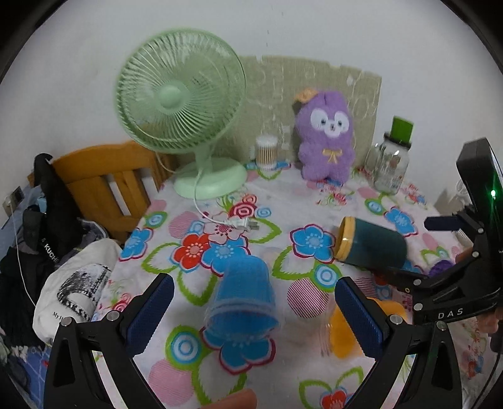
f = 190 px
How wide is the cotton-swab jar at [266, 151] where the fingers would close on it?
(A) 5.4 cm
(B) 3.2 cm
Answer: A
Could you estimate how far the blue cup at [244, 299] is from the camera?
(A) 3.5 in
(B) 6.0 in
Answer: B
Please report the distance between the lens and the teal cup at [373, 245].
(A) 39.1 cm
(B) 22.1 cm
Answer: B
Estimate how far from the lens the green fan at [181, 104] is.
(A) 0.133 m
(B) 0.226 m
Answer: B
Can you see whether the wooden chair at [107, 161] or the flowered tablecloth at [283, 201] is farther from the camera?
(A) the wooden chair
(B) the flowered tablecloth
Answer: A
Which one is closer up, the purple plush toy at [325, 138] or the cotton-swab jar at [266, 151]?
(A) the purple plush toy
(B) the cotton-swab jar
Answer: A
